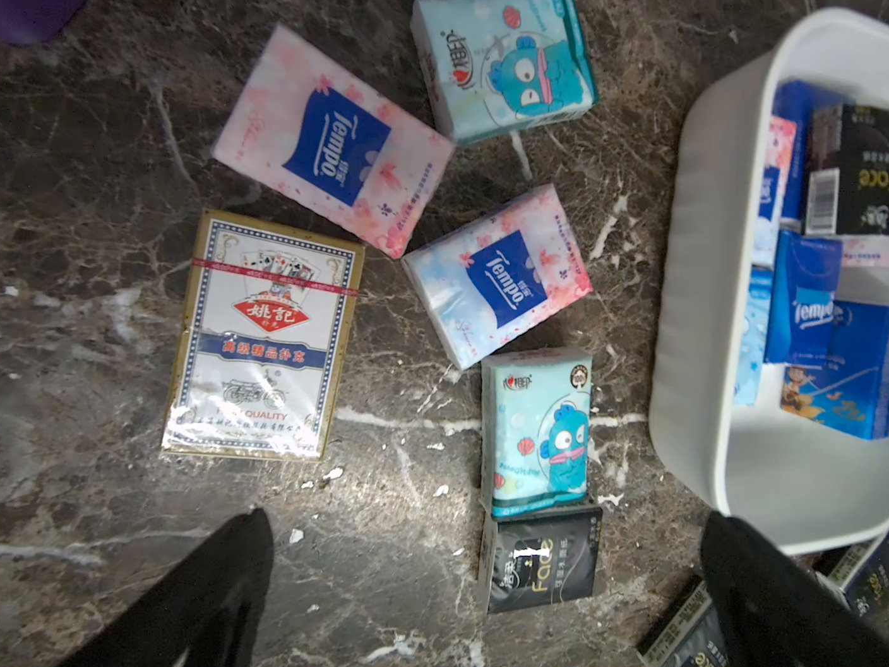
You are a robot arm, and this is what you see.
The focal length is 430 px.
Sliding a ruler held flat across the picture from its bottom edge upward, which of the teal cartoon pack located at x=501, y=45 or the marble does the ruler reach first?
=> the marble
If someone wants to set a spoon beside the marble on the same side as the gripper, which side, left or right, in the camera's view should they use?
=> right
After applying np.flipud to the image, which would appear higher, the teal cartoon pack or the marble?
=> the marble
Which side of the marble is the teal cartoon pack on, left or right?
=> right
